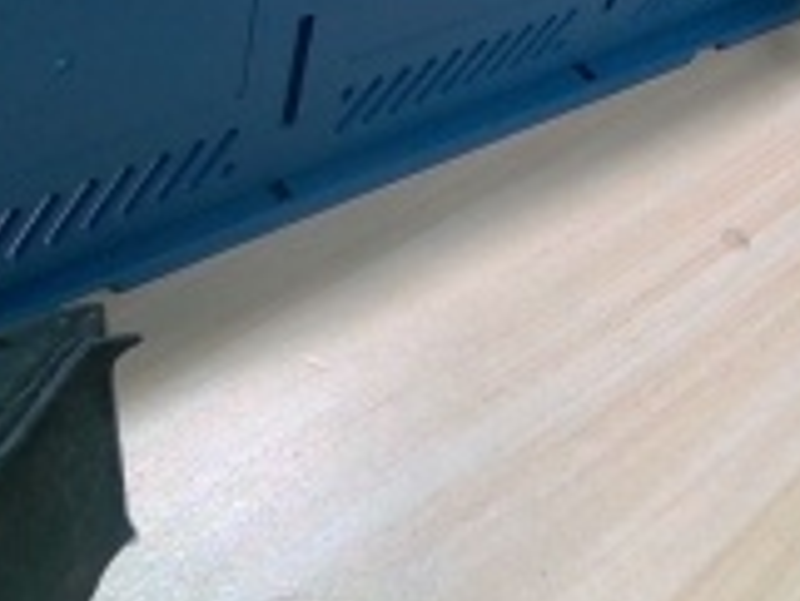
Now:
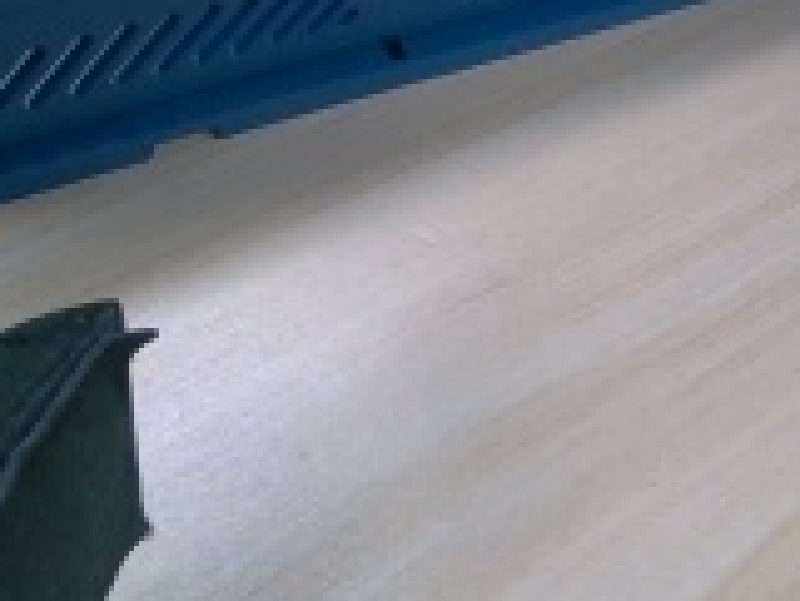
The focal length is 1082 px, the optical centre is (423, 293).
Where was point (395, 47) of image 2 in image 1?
[279, 189]
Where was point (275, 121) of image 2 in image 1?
[172, 271]
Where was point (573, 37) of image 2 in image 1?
[455, 156]
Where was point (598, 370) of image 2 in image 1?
[488, 469]
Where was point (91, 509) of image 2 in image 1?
on the gripper
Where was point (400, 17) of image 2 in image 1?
[278, 164]
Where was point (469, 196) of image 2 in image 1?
[359, 318]
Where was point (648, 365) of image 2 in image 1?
[537, 459]
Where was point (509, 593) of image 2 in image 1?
out of view
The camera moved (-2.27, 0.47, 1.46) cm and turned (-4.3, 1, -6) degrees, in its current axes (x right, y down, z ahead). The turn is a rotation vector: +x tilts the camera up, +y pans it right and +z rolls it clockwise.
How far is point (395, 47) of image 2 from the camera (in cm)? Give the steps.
Same point in image 1: (279, 189)
Lens distortion: small
With the camera's turn undone = (279, 189) rotated by (4.3, -1, 6) degrees = (274, 90)
Shift in x = 274 - 395 = -121 px
Pixels from centre = 274 - 423 = -149 px
Depth = (focal length * move right - pixels from centre * move ahead) / shift = (1082 * (-2.27) - (-149) * 1.46) / (-121) = (-2456.14 - (-217.54)) / (-121) = -2238.6 / (-121) = 18.5 cm
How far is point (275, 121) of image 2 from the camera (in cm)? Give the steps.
Same point in image 1: (172, 271)
Lens distortion: small
With the camera's turn undone = (172, 271) rotated by (4.3, -1, 6) degrees = (159, 162)
Shift in x = 159 - 275 = -116 px
Pixels from centre = 159 - 423 = -264 px
Depth = (focal length * move right - pixels from centre * move ahead) / shift = (1082 * (-2.27) - (-264) * 1.46) / (-116) = (-2456.14 - (-385.44)) / (-116) = -2070.7 / (-116) = 17.9 cm
